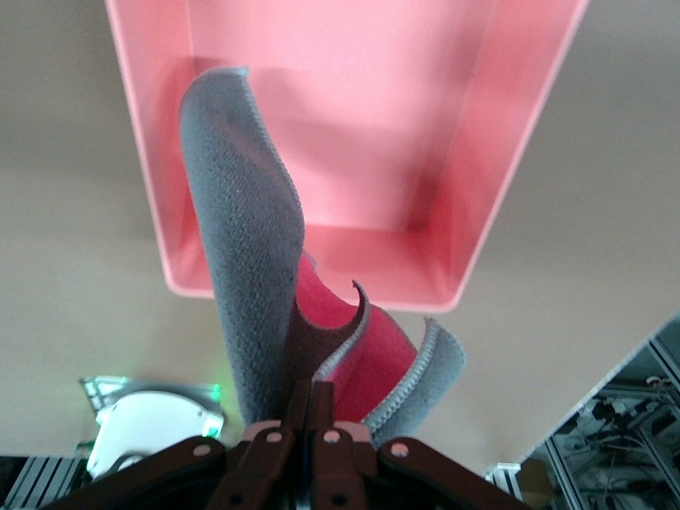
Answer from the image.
The range from the camera to the point at (353,145) is 36.1 centimeters.
From the lens, the point at (349,468) is about 10.0 centimeters away.
Measured in 3D, the distance from the point at (599,189) to the point at (456,328) is 23.1 centimeters.
The distance separating the point at (353,145) and the point at (645,57) is roughly 23.9 centimeters.
Between the point at (103,315) and the point at (210,407), the object deeper in the scene is the point at (210,407).
The straight-line distance between the point at (210,407) and the point at (349,468) is 60.7 centimeters.
